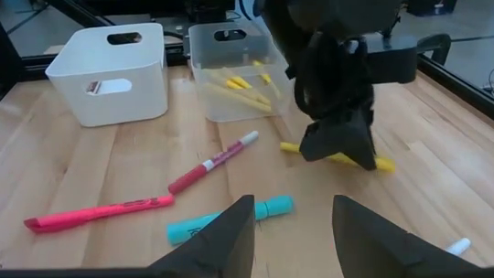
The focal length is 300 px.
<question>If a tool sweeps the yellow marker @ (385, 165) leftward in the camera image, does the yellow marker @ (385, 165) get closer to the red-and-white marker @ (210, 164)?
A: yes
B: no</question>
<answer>A</answer>
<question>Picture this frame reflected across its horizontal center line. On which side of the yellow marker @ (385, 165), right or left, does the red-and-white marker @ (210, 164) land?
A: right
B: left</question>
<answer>B</answer>
